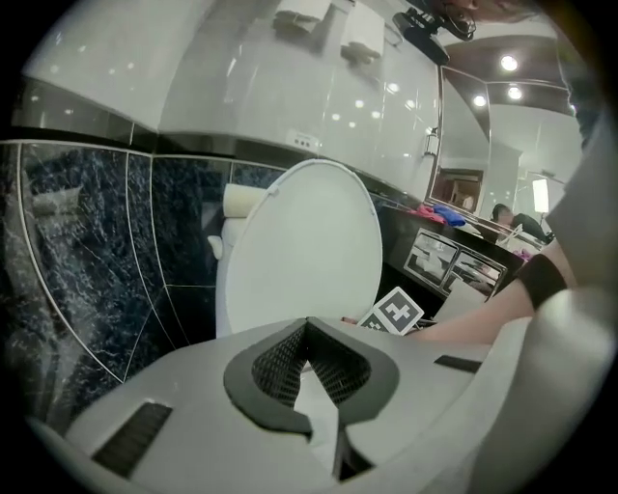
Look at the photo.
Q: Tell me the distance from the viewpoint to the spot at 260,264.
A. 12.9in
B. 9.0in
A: B.
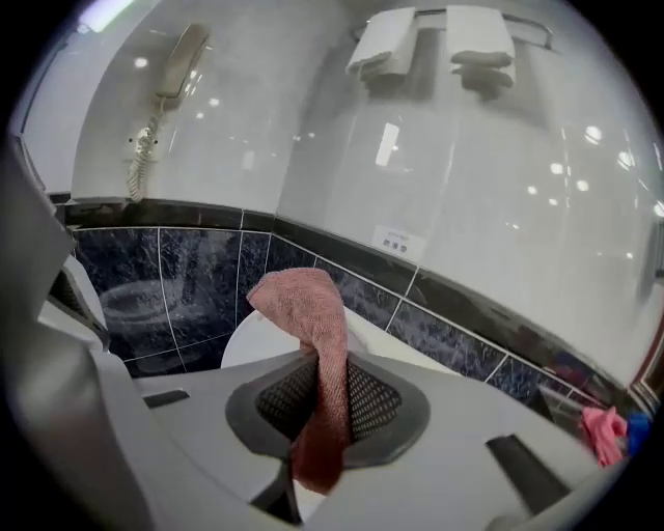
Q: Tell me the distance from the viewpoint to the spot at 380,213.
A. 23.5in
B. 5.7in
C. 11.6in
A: C.
